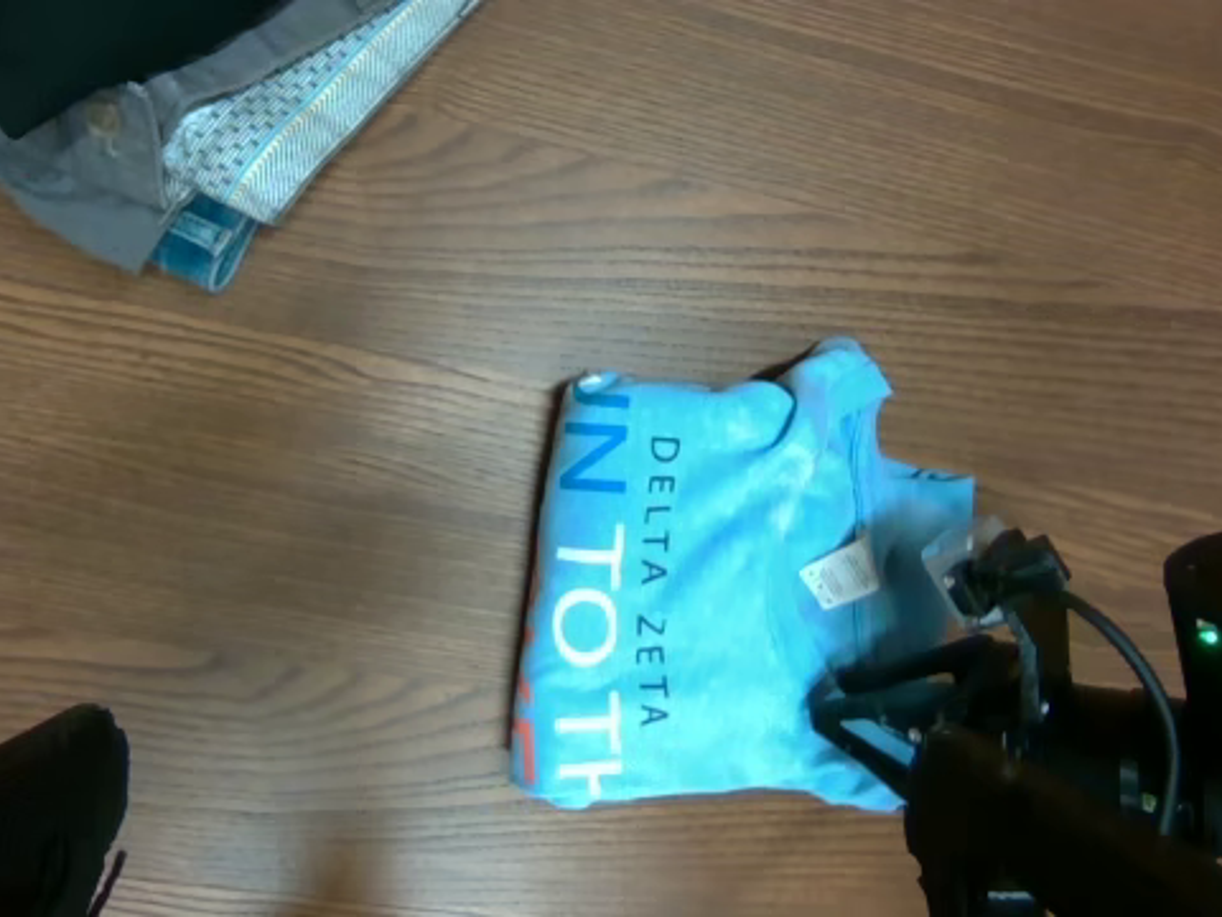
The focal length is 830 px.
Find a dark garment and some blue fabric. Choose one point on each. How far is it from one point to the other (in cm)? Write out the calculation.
Dark garment: pixel (42, 52), depth ≈ 27.7 cm
Blue fabric: pixel (714, 485), depth ≈ 40.6 cm
Gap in the image plane ≈ 29.7 cm
Depth gap = 40.6 - 27.7 = 12.9 cm
Distance = √(gap in the image plane² + depth gap²) = √(29.7² + 12.9²) = 32.4 cm
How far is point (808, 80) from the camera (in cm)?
44.7
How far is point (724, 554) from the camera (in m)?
0.413
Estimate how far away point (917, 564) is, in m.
0.435
